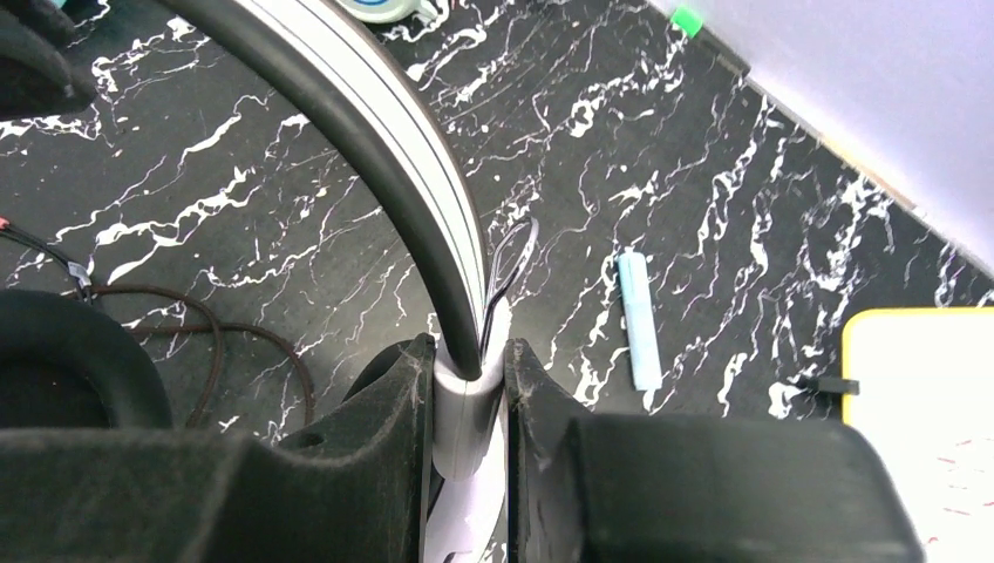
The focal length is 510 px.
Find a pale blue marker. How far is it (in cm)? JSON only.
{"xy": [639, 317], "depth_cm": 43.1}
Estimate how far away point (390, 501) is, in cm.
8.5
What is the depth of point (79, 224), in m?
0.36
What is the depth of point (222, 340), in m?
0.36
